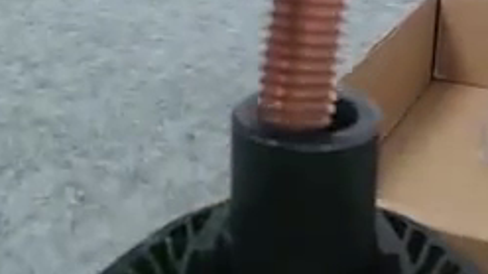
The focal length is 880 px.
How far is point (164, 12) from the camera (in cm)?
44.9
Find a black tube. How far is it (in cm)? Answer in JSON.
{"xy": [304, 188], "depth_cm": 10.3}
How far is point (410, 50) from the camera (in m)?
0.336
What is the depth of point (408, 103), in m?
0.343
